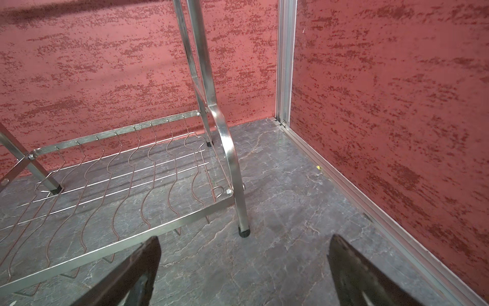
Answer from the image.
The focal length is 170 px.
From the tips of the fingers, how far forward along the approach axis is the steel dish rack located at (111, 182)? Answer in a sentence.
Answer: The approach depth from the fingertips to the steel dish rack located at (111, 182) is about 21.9 cm.
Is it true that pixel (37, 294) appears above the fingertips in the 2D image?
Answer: No.
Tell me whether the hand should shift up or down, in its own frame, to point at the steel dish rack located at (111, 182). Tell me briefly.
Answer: Move the gripper down.
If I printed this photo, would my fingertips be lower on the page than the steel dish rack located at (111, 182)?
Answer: Yes.
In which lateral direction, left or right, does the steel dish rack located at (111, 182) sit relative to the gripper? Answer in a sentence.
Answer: To bring the tool in line with the steel dish rack located at (111, 182), nudge it left.
